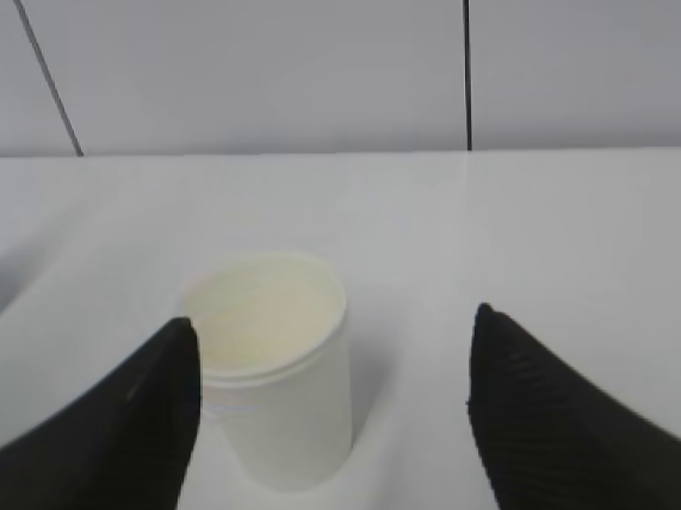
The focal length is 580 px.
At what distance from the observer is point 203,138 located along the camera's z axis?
22.65 inches

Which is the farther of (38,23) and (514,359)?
(38,23)

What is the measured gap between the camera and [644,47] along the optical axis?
1.399ft

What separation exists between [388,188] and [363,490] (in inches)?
10.20

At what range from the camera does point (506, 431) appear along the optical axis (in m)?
0.102

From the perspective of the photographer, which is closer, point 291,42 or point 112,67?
point 291,42

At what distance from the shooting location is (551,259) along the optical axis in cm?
36.2

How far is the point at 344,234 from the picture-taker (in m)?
0.420

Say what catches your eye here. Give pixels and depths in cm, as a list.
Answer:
- cup [272,371]: 21.0 cm

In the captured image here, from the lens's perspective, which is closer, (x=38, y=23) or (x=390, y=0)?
(x=390, y=0)

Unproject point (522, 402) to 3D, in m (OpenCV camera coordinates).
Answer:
(0.029, 0.023, 0.094)

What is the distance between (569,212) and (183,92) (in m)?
0.361

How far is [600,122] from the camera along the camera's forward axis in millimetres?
468

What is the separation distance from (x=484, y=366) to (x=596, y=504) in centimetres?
4.2

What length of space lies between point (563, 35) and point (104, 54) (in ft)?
1.323

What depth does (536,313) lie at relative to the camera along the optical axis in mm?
326

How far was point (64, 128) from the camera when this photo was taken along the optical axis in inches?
24.08

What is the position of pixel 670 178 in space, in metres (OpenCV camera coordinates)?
(0.232, -0.054, 0.413)
